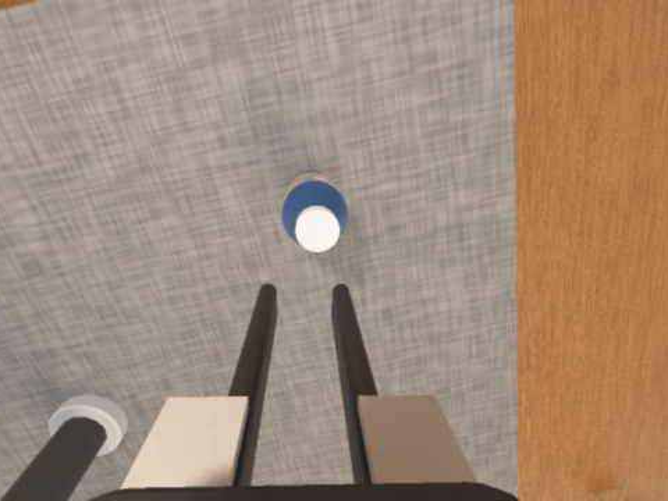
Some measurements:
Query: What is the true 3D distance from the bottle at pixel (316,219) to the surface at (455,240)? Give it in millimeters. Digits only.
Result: 227
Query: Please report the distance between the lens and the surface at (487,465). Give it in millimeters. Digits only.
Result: 524
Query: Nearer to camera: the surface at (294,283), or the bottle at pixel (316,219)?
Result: bottle at pixel (316,219)
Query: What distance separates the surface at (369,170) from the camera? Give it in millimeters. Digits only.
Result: 349
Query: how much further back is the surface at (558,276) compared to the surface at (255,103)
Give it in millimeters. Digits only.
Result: 1193
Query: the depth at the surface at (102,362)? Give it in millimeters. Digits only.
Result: 395
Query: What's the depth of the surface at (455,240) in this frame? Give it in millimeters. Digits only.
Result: 387
